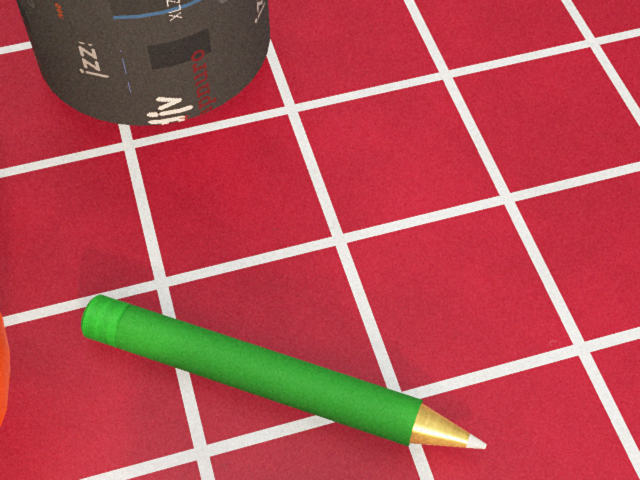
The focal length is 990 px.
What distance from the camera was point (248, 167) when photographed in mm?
296

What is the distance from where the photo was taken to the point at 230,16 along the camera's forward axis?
27.8cm

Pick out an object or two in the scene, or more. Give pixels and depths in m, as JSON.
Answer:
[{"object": "marker", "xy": [271, 375], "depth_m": 0.244}]

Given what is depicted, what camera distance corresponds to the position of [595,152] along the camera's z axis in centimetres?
29.9

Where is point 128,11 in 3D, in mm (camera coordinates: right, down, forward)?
(-50, -60, 259)

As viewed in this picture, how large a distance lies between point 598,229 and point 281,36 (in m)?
0.121

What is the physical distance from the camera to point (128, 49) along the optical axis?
0.888 ft

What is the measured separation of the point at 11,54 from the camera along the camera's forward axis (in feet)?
1.057

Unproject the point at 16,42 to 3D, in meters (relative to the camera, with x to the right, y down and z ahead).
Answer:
(-0.100, -0.065, 0.325)

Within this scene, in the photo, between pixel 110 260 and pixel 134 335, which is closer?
pixel 134 335

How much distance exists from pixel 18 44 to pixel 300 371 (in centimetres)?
15.7

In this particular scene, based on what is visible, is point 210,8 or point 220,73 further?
point 220,73

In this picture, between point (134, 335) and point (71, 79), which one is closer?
point (134, 335)

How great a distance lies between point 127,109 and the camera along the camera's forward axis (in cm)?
29.1

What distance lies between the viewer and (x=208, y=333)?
251mm

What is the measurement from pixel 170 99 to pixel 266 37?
4.0 cm

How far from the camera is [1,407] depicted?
22.0 centimetres

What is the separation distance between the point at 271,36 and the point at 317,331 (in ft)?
0.368
